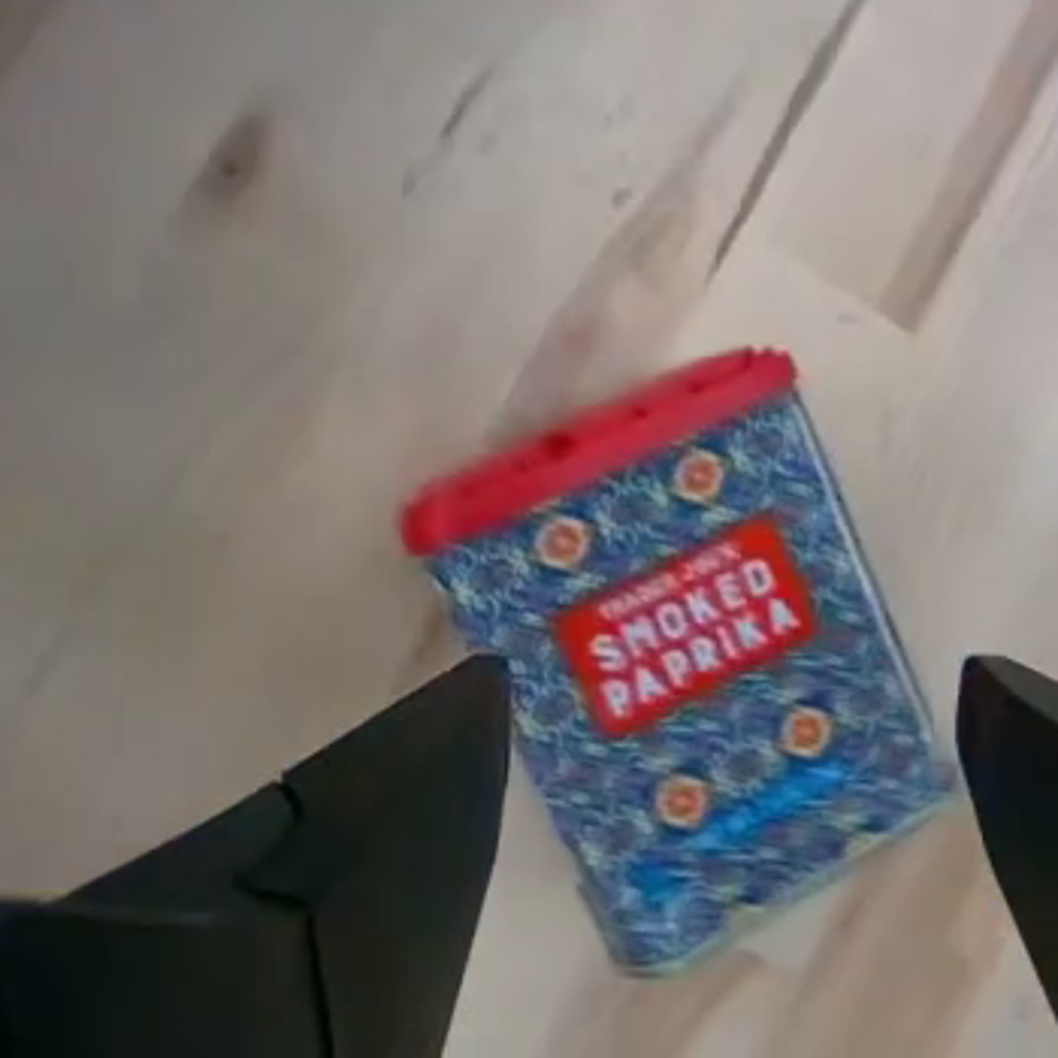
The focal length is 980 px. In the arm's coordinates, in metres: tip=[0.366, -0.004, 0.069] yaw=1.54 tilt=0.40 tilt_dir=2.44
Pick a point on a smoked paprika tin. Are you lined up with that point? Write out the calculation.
Smoked paprika tin: at (684, 687)
Where the gripper would land: (654, 642)
Gap right in the image ≈ 0.004 m
Gap up in the image ≈ -0.008 m
Image right, in the arm's axes = (cos(yaw), sin(yaw)) = (cos(1.54), sin(1.54)) = (0.031, 1.000)
Image up, in the arm's axes = (-sin(yaw), cos(yaw)) = (-1.000, 0.031)
Move = gap right · image right + gap up · image up = 0.004 · (0.031, 1.000) + (-0.008) · (-1.000, 0.031) = (0.008, 0.004) m
New position = tip + move = (0.366, -0.004) + (0.008, 0.004) = (0.374, 0.000) m
Distance to move = √(0.008² + 0.004²) = 0.009 m
Lined up (within 0.02 m)? 0.009 < 0.02, so yes
